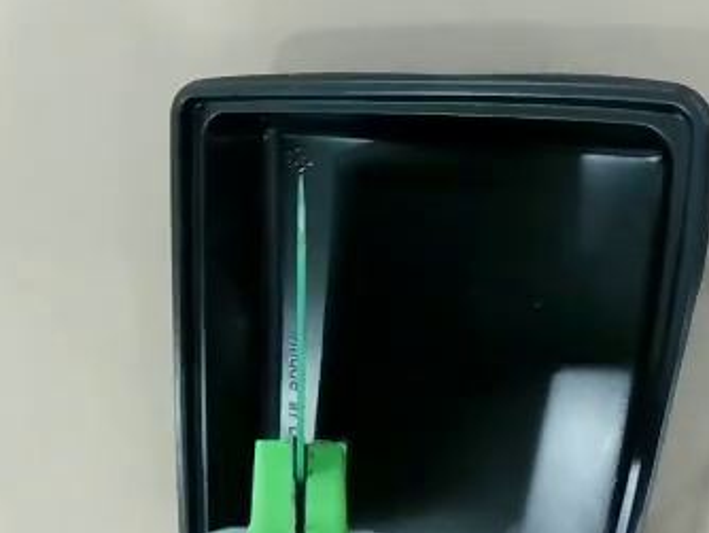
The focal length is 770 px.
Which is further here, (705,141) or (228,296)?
(228,296)

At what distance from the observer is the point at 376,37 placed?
204mm

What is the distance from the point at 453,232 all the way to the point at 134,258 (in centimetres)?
12.6

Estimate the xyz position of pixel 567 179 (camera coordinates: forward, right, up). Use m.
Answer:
(0.179, 0.052, 0.021)

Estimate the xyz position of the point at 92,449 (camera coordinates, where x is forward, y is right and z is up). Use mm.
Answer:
(298, -109, -77)

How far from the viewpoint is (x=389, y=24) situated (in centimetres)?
20.1

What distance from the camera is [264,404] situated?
0.776ft

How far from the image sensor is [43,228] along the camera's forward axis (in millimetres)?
293

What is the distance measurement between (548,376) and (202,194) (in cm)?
10.5

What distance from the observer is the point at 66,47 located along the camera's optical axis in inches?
10.67

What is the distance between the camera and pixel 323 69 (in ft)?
0.702

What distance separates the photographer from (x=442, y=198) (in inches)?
7.76

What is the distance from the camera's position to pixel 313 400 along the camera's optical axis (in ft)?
0.752

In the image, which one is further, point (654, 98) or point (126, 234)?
point (126, 234)

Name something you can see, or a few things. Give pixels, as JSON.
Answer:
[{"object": "BCB", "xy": [304, 328]}]

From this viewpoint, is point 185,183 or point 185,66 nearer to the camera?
point 185,183

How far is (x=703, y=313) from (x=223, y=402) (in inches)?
5.44

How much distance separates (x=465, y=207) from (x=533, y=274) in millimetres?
25
